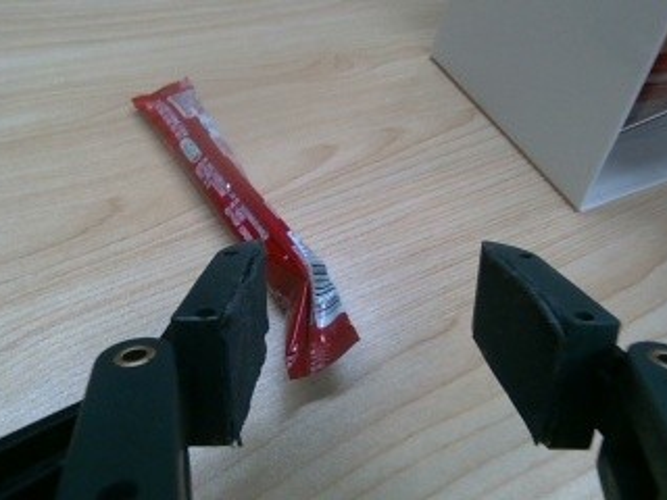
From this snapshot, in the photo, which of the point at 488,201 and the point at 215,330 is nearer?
the point at 215,330

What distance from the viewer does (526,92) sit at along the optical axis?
0.680 ft

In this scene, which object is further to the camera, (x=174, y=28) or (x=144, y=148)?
(x=174, y=28)

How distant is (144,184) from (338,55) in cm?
13.3

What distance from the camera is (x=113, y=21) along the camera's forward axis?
0.237 m

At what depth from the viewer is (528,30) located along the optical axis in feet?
0.645

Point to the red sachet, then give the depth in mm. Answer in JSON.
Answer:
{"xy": [240, 213], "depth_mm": 155}

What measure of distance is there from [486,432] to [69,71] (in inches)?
9.06

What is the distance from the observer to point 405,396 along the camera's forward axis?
0.462 ft

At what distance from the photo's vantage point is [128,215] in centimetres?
16.6

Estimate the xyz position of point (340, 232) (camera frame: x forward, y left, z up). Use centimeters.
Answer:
(17.5, -0.3, 0.7)

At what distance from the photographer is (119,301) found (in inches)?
5.73

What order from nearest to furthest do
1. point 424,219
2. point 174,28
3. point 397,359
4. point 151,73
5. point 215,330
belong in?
point 215,330
point 397,359
point 424,219
point 151,73
point 174,28

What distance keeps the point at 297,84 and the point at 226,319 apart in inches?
7.18

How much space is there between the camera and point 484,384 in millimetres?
147

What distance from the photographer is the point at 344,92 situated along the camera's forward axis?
0.228m

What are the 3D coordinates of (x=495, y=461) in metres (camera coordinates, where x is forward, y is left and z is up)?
(0.133, -0.048, -0.062)

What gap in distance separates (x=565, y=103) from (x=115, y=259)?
0.188 metres
